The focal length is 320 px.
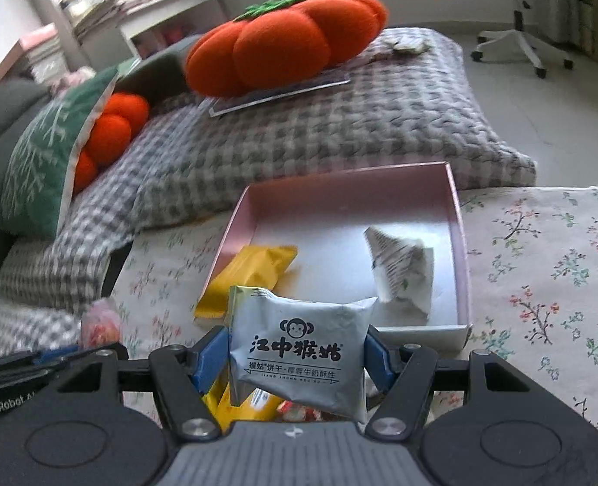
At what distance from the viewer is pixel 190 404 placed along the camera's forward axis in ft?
0.204

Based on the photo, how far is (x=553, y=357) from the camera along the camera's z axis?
20.2cm

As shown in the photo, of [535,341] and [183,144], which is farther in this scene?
[183,144]

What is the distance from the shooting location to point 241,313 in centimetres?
13.4

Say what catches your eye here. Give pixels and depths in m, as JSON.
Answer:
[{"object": "grey monkey-logo biscuit packet", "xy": [298, 349], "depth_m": 0.124}, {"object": "yellow packet", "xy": [248, 275], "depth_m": 0.304}, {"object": "floral cloth", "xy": [556, 267], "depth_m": 0.252}, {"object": "white crumpled packet", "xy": [402, 269], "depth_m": 0.250}, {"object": "box", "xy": [454, 206], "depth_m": 0.290}]

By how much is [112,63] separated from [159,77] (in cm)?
70.4

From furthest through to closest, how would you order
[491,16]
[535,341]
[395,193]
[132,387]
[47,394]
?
[491,16]
[395,193]
[535,341]
[132,387]
[47,394]

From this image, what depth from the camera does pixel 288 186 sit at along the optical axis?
1.314 feet

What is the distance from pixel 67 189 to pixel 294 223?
0.465 metres

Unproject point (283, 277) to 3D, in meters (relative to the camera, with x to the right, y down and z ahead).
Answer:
(-0.017, 0.038, 0.353)

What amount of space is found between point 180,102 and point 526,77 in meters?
1.472

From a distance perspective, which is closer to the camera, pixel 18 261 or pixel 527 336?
pixel 527 336

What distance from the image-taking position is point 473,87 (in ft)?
3.713

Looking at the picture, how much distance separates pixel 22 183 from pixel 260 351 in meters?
0.673

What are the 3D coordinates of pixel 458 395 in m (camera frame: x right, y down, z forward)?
(0.130, 0.122, 0.218)

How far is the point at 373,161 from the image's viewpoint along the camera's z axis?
1.215 ft

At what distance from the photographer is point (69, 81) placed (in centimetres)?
74.1

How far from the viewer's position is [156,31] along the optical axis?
1432 mm
